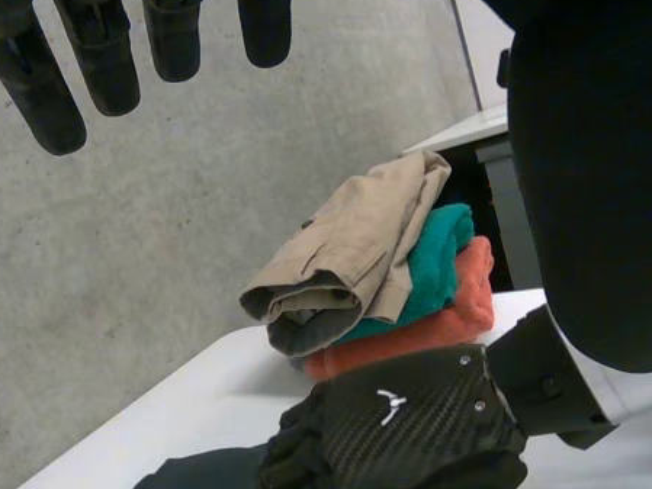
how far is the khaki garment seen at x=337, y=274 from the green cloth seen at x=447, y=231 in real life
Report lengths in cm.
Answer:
14.2
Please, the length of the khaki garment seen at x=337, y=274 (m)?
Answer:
0.281
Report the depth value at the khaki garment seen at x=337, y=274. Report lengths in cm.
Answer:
51.9
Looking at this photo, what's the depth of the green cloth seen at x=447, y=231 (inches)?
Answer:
22.9
